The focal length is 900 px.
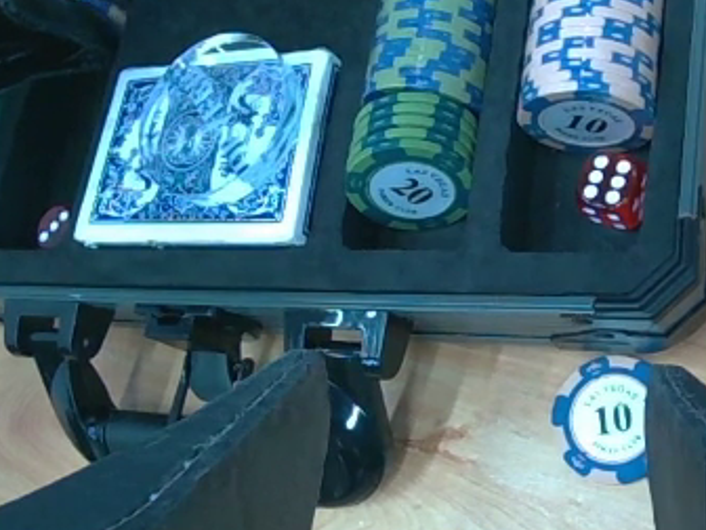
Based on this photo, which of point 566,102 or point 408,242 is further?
point 408,242

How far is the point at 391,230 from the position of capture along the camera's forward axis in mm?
293

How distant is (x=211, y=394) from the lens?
32.0 cm

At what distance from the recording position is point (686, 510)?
0.101 m

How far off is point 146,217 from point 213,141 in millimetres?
35

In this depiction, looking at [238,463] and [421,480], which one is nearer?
[238,463]

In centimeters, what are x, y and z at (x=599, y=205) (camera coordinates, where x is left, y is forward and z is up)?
(-6.9, 24.5, 1.7)

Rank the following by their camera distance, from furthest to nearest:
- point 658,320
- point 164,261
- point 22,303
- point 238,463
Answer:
point 22,303 → point 164,261 → point 658,320 → point 238,463

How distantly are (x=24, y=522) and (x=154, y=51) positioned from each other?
11.24 inches

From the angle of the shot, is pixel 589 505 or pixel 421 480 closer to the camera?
pixel 589 505

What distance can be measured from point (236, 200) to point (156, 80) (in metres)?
0.067

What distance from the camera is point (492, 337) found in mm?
283

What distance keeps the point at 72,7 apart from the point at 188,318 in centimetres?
13.5

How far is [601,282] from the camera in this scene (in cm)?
23.3

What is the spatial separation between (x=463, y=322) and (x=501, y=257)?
26 mm

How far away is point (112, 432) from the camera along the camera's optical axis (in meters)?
0.340

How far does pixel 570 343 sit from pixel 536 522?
57mm

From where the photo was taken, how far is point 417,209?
281 mm

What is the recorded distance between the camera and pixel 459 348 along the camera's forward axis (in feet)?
1.006

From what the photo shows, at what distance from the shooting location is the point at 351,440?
0.285 m

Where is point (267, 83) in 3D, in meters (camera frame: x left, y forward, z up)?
(0.026, 0.298, 0.058)

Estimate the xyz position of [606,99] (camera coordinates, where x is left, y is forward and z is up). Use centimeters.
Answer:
(-6.8, 23.6, 4.5)

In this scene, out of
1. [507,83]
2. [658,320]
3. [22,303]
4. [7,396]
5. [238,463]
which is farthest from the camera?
[7,396]
